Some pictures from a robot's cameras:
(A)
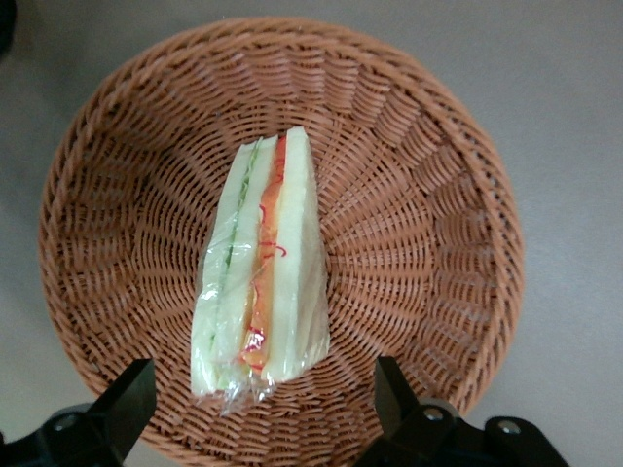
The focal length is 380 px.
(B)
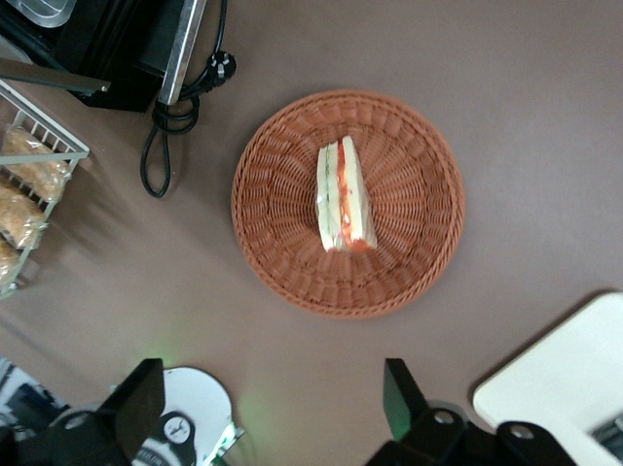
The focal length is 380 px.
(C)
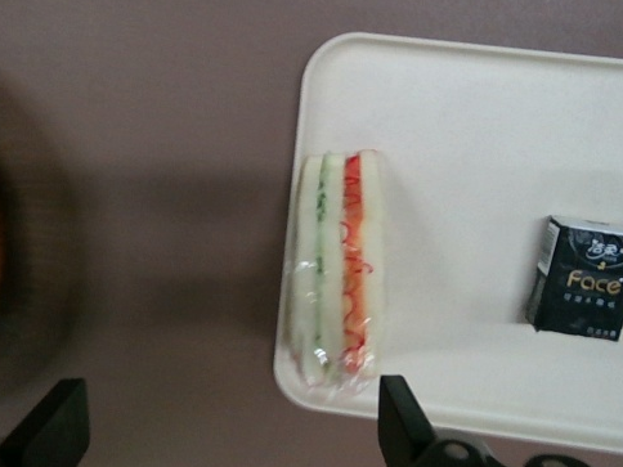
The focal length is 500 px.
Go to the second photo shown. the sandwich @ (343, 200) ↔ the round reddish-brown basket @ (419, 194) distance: 12.7 centimeters
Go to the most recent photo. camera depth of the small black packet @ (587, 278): 31.5 centimeters
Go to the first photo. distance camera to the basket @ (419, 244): 25.4 centimeters
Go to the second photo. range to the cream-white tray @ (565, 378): 54.1 centimeters
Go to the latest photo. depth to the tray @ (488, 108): 31.8 centimeters
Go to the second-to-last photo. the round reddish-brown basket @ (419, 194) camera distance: 49.9 centimeters
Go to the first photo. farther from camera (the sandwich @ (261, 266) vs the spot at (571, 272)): The spot at (571, 272)
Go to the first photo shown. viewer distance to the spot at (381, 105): 22.0 centimeters
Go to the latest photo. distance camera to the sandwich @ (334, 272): 30.5 centimeters
